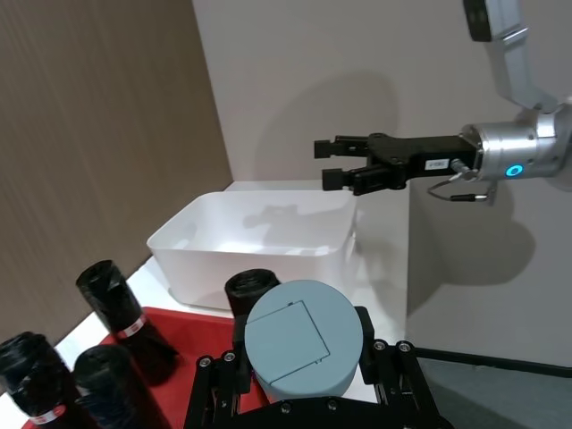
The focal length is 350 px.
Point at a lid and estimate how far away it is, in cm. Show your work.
Position in the image: (304, 335)
Edge pixels: (245, 343), (362, 335)
Size in pixels = √((362 - 245)² + (343 - 335)²) = 117 px
Physical size ≈ 5.0 cm
Depth = focal length · physical size / size in pixels = 350 · 5.0 / 117 = 15.0 cm
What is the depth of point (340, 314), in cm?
15.6
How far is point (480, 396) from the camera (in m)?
1.082
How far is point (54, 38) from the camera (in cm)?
51.7
